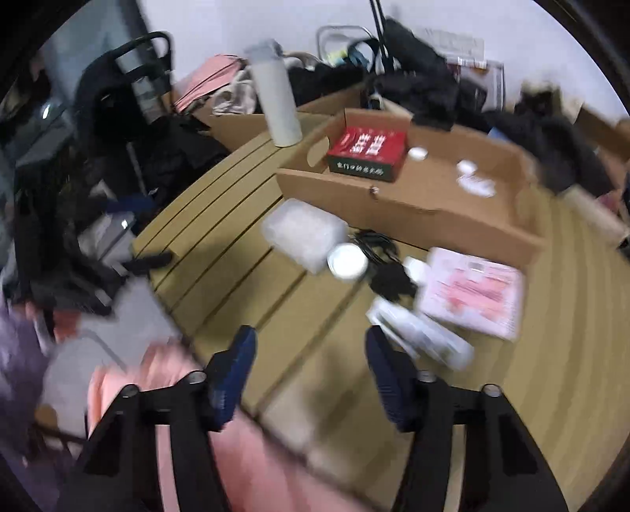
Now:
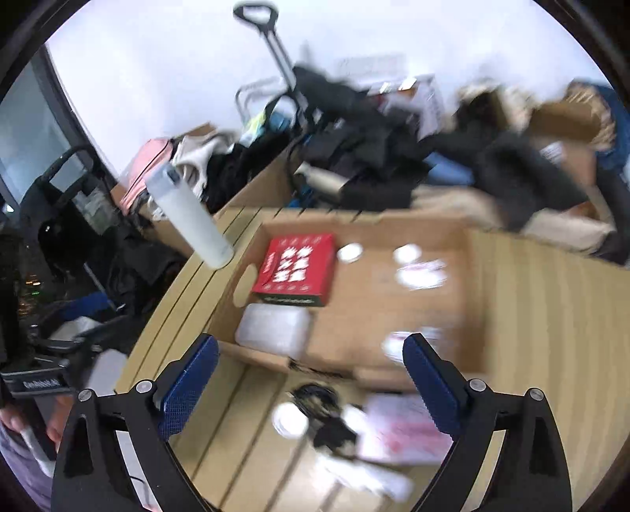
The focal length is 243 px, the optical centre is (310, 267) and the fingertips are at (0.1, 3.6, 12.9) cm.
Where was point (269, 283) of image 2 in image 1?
[344, 151]
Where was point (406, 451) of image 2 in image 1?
[467, 311]
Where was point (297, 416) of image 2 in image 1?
[355, 258]
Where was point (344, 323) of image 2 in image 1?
[409, 196]
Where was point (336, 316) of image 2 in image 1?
[401, 192]
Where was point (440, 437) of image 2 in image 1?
[498, 303]
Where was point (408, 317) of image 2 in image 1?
[465, 208]
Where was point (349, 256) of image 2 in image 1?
[416, 154]
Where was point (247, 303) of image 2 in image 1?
[317, 167]
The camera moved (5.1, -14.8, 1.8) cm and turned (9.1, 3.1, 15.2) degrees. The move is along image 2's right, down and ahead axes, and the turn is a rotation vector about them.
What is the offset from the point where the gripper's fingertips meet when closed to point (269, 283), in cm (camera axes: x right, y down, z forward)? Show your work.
In image 1: (344, 151)
Lens distortion: too large to triangulate
Depth ≈ 34.1 cm
Right of the camera ≈ -5.9 cm
Down from the camera ≈ 2.2 cm
From the fingertips = (right, down, depth) − fingertips = (-5.9, 2.2, 34.1) − (0.1, 3.6, 12.9) = (-6.0, -1.4, 21.2) cm
If I closed now, would that point be between the fingertips? no
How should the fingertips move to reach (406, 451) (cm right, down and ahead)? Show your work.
In image 1: (467, 311)
Lens distortion: too large to triangulate
Depth ≈ 17.3 cm
Right of the camera ≈ 9.4 cm
Down from the camera ≈ 18.0 cm
From the fingertips = (right, down, depth) − fingertips = (9.4, 18.0, 17.3) − (0.1, 3.6, 12.9) = (9.3, 14.4, 4.4) cm
If I closed now, would that point be between the fingertips? no
